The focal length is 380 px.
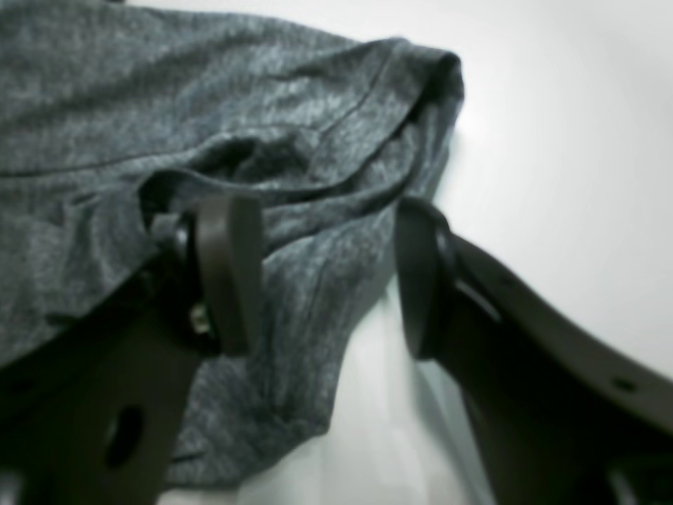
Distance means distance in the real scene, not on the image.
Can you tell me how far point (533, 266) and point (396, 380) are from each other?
6.6 centimetres

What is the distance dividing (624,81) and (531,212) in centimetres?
6.6

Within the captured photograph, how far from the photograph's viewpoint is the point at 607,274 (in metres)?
0.14

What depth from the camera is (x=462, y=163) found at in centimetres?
15.7

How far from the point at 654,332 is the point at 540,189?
62 millimetres

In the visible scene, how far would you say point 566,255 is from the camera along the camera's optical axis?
143 mm

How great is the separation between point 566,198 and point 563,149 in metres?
0.02

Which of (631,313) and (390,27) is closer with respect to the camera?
(631,313)

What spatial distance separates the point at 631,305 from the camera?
13.4 centimetres

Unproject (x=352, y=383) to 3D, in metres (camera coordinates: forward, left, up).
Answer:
(0.144, -0.006, -0.049)

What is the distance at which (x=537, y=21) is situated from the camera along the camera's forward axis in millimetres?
167

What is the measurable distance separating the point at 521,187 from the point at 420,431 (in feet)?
0.33

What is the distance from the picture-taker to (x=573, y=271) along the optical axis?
5.54 inches

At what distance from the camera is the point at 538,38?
16.4 cm

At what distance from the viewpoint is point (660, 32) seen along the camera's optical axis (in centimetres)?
15.5

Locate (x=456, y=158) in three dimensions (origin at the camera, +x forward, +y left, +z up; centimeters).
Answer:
(15.8, -4.9, 3.8)

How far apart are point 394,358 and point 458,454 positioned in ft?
0.12

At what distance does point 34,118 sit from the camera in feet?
0.58

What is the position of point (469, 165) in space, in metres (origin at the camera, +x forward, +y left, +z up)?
(0.157, -0.054, 0.035)

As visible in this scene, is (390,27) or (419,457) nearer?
(419,457)
